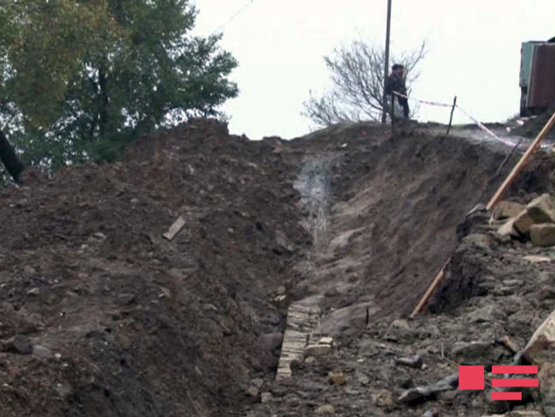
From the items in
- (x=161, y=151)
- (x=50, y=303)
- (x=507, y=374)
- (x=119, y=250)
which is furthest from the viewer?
(x=161, y=151)

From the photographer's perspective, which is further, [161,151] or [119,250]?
[161,151]

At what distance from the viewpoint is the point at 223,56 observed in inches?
1061

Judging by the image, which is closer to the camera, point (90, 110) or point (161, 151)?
point (161, 151)

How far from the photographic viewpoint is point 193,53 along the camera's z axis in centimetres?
2633

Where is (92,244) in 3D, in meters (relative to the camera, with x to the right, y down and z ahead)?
(-2.47, 0.48, 12.37)

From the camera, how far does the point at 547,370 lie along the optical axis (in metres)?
5.24

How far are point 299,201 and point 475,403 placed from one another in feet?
43.2

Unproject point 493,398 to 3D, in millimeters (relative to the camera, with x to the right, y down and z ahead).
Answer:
(1311, 1151, 5621)

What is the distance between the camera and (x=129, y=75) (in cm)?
2397

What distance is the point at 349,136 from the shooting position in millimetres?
24359

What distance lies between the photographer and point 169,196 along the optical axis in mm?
16547

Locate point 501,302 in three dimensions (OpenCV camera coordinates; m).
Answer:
(1.84, 0.77, 7.60)

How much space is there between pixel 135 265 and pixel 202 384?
2937 millimetres

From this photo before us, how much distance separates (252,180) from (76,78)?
636 cm

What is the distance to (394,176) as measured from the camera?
17.9 m

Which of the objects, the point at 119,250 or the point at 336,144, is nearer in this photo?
the point at 119,250

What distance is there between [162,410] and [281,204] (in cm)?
1032

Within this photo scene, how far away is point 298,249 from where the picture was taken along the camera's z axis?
16.1 meters

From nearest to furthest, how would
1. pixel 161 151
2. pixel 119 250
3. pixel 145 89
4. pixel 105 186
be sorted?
pixel 119 250, pixel 105 186, pixel 161 151, pixel 145 89

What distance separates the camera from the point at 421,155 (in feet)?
56.2

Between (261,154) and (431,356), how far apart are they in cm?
1543

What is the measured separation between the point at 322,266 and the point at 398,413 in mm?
8847
